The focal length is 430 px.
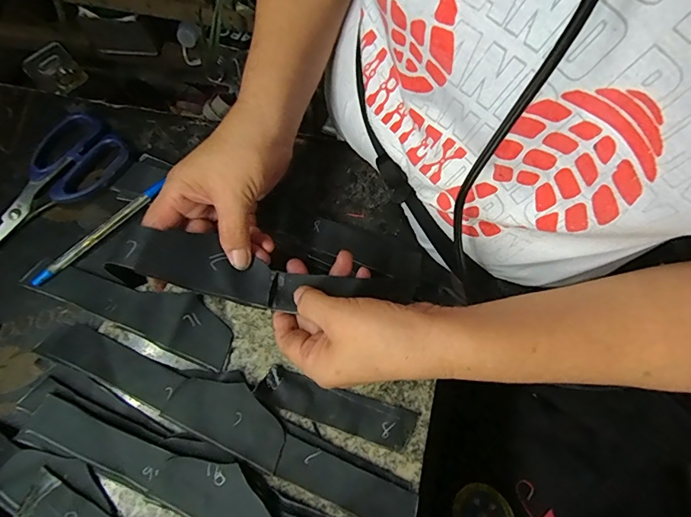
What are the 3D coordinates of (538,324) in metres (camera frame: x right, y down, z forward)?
(0.114, 0.039, 0.254)

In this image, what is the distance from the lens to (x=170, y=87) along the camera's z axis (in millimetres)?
1291

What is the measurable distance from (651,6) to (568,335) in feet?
0.531

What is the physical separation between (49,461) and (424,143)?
13.43 inches

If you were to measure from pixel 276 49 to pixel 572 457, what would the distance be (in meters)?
0.508

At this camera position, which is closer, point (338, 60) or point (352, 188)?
point (338, 60)

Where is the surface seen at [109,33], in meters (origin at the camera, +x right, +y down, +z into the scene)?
(-0.592, -0.567, 1.075)

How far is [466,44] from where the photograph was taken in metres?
0.201

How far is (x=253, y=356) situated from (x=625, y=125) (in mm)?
276

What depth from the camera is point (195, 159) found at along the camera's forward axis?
295 mm

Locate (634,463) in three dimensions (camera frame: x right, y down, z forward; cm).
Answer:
(32.3, 22.9, 47.8)

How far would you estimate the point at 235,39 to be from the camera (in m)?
0.898

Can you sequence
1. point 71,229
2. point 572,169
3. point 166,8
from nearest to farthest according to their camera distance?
1. point 572,169
2. point 71,229
3. point 166,8

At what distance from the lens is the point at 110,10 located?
922mm

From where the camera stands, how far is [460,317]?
0.856 feet

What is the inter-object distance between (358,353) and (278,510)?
129 millimetres

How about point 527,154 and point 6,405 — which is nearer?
point 527,154

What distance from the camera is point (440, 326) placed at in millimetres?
252

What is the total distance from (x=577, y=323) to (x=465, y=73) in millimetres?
154

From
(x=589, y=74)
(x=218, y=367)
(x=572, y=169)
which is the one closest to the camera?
(x=589, y=74)

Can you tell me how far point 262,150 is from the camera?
0.972 feet

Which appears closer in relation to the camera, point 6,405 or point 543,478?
point 6,405

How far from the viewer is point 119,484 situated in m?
0.304
